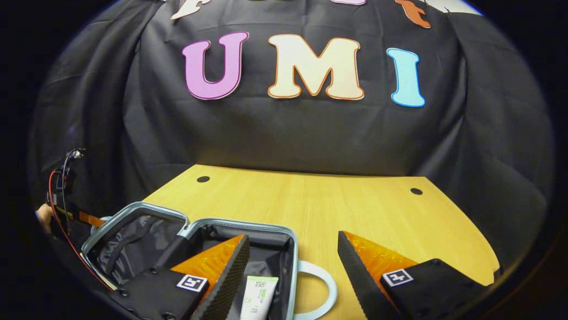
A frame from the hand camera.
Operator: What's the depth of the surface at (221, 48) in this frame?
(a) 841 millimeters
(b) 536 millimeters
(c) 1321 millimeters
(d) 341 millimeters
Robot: b
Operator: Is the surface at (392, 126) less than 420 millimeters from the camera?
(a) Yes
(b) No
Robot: b
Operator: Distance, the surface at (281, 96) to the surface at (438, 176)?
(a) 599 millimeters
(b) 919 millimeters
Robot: b
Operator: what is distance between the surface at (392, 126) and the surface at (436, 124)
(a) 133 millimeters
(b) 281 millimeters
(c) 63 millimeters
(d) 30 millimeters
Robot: b
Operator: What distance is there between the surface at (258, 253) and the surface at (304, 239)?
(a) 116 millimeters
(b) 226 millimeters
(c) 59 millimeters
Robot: a
